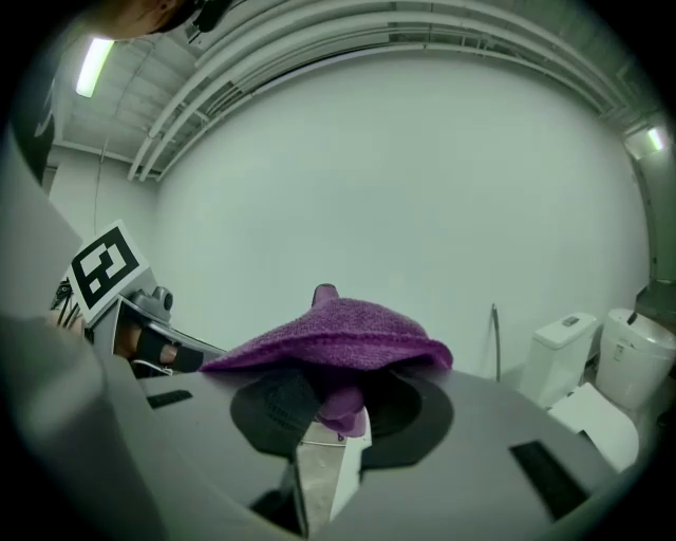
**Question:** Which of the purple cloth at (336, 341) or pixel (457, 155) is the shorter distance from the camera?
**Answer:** The purple cloth at (336, 341).

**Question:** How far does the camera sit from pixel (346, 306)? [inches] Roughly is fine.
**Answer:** 3 inches.

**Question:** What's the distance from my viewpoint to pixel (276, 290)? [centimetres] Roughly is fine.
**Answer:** 91 centimetres.

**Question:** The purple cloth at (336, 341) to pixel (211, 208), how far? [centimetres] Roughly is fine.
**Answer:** 155 centimetres.

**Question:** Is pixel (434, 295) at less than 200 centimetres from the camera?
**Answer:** Yep.

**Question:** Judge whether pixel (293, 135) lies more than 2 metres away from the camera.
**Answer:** Nope.

